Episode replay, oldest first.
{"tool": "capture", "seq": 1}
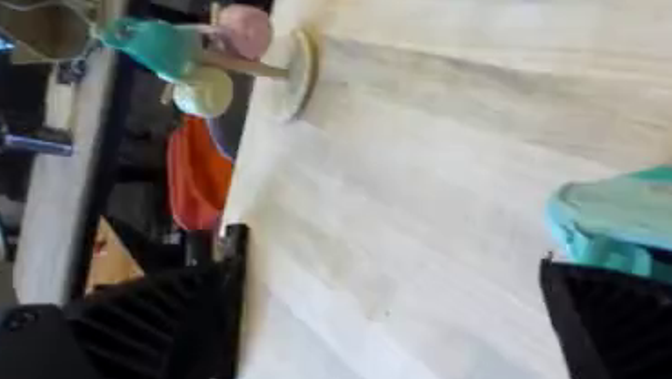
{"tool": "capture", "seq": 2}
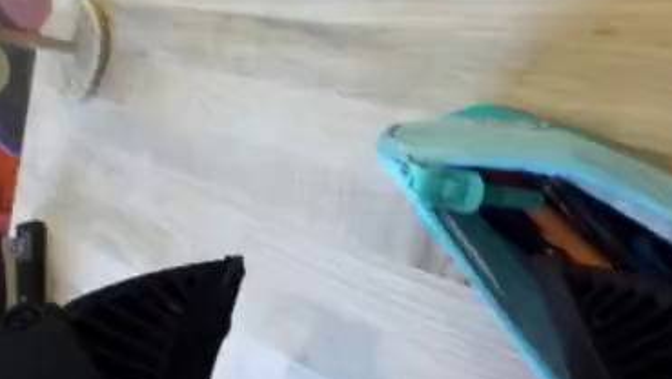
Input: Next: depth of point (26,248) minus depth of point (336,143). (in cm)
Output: 26.5 cm.
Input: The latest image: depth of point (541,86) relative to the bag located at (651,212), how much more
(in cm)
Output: 13.5 cm.
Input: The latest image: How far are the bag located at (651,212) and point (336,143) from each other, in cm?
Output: 25.8 cm.
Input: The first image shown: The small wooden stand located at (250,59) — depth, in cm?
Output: 72.0 cm.
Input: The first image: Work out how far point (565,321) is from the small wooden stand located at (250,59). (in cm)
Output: 60.5 cm.
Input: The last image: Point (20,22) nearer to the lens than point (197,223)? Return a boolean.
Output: False
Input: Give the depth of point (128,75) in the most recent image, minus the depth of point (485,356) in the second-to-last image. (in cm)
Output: 18.4 cm.
